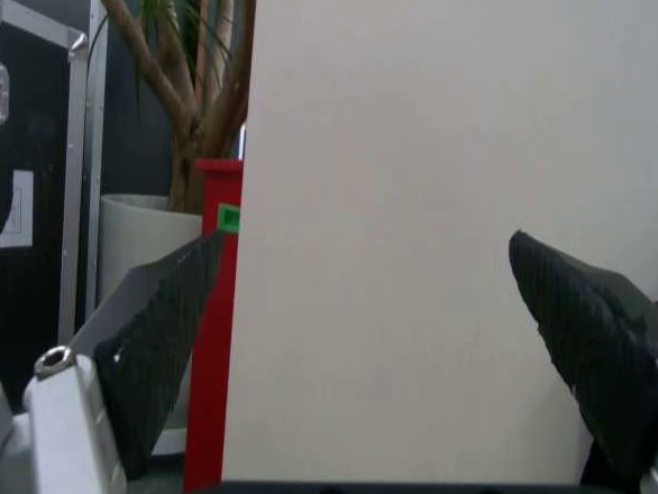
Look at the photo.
please estimate depth for the spot at pixel (263, 229)
Answer in cm. Answer: In this image, the depth of the spot at pixel (263, 229) is roughly 53.3 centimetres.
what is distance between the potted plant located at (170, 93) and the spot at pixel (617, 118)
Answer in cm. Write 'unknown' for anything that's not in the picture. Answer: Measured in 3D, the distance from the potted plant located at (170, 93) to the spot at pixel (617, 118) is 93.1 centimetres.
